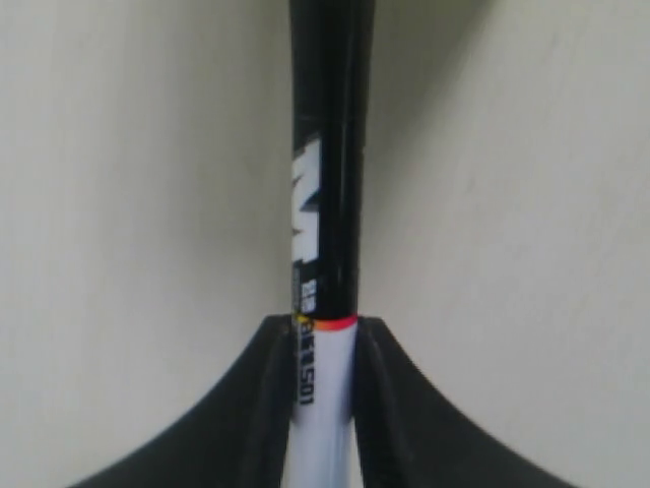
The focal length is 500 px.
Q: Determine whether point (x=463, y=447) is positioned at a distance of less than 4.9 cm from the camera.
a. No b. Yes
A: a
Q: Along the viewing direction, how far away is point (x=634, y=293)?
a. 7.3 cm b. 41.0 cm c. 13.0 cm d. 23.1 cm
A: c
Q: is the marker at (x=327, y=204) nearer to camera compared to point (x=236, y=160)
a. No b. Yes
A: b
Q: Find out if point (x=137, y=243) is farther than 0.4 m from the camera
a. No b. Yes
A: a
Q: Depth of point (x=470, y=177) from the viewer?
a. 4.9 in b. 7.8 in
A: a
